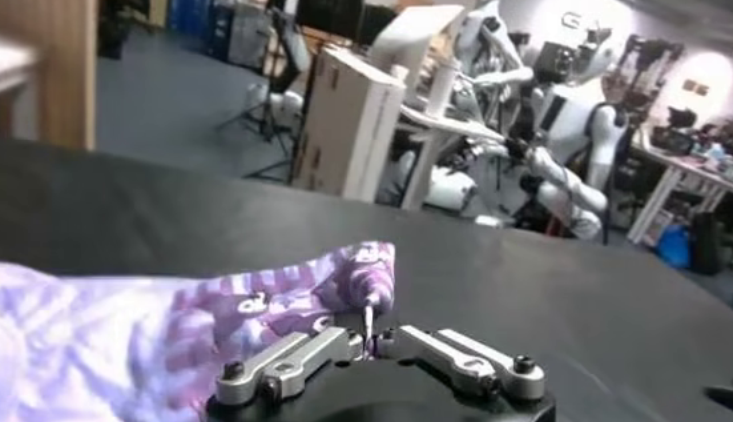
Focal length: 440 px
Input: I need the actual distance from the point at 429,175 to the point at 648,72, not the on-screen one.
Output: 1.60 meters.
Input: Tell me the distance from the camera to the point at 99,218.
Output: 0.40 meters.
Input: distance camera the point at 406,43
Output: 2.47 meters.
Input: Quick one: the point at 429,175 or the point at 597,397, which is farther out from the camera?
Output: The point at 429,175.
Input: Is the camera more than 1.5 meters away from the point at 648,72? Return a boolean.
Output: True
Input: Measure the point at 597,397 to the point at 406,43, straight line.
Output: 2.36 meters.
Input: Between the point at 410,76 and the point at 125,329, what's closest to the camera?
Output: The point at 125,329.
